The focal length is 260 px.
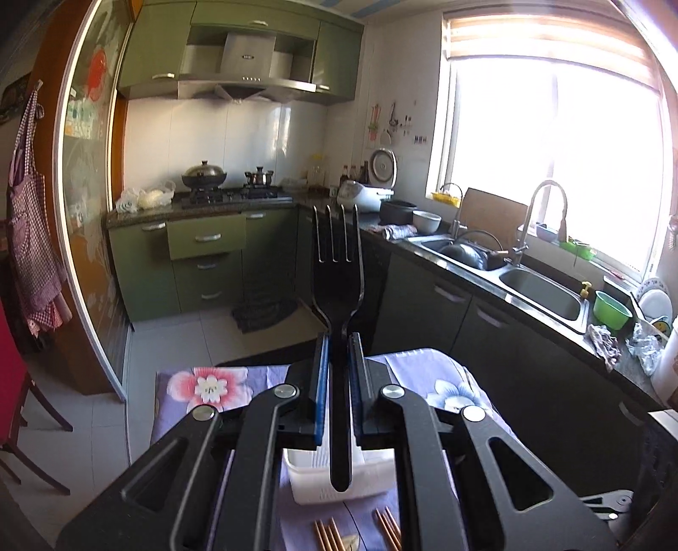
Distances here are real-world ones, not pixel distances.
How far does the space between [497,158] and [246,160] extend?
1815 mm

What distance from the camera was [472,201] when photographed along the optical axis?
1232 mm

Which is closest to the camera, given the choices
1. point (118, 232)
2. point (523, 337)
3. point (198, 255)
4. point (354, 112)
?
point (523, 337)

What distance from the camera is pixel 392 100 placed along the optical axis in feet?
4.989

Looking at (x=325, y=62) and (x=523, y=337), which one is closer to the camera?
(x=523, y=337)

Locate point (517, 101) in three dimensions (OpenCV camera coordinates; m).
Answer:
(1.002, -0.974, 0.929)

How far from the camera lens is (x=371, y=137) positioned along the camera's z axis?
177.1 centimetres

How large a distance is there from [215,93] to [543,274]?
2.347 m

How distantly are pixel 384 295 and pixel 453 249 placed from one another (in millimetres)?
369

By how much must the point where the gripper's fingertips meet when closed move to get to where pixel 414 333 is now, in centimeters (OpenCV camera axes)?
(31.7, 19.4, 88.9)

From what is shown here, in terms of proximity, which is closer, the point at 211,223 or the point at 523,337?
the point at 523,337

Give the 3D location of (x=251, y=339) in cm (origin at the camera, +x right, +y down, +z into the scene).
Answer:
(-55.1, 40.2, 160.3)

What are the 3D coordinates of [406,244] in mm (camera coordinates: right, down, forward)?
(282, -136, 1029)

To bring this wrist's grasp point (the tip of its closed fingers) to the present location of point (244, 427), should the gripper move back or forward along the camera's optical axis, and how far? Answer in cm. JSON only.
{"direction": "back", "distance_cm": 6.9}

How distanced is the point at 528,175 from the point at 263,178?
170.7cm

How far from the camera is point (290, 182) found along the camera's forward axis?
2.118m

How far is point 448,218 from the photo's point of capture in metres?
1.402

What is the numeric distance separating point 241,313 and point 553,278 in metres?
1.933

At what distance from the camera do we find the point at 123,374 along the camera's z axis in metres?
1.016

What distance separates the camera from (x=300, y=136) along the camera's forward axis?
204.3 centimetres

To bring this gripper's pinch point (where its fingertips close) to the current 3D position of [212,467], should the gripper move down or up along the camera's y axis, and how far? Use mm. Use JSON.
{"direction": "down", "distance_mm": 19}

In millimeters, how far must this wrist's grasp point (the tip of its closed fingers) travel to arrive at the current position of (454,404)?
421

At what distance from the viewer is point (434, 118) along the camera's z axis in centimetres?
130.9

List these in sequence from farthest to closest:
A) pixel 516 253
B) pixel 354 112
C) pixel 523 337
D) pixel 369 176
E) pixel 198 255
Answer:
1. pixel 354 112
2. pixel 369 176
3. pixel 198 255
4. pixel 516 253
5. pixel 523 337

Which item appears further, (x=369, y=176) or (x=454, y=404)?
(x=369, y=176)

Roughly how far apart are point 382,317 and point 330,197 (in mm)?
1157

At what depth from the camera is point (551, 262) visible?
918mm
